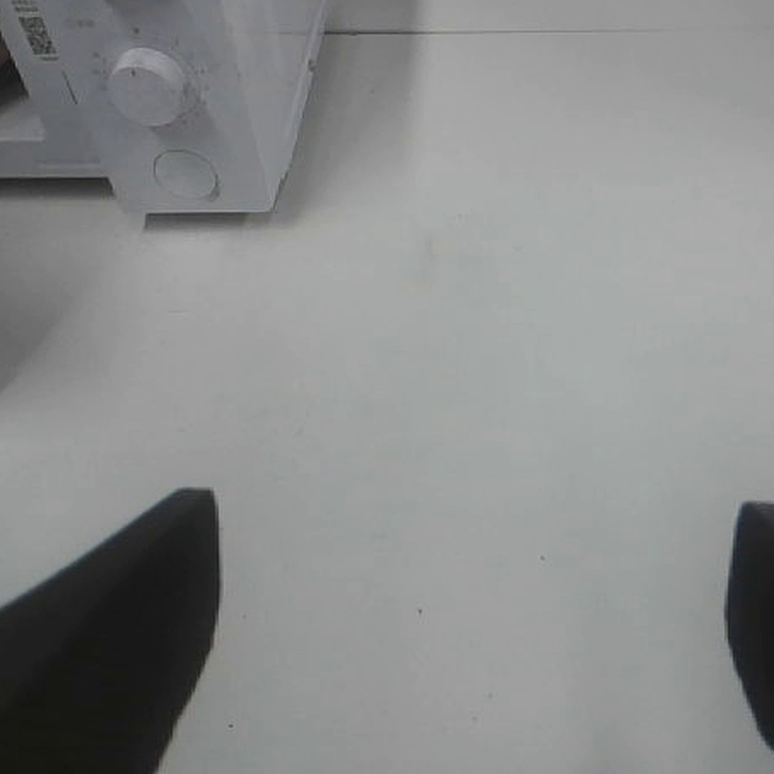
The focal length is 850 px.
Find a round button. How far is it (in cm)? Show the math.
Location: (151, 91)
Opposite edges: (123, 114), (174, 62)
Apparent span = √((174 - 123)² + (114 - 62)²) = 73 px
Real span ≈ 4.0 cm
Depth = focal length · real span / apparent span = 850 · 4.0 / 73 = 46.6 cm
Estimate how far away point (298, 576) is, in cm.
38.0
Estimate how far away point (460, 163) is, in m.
0.580
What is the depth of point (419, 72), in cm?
65.7
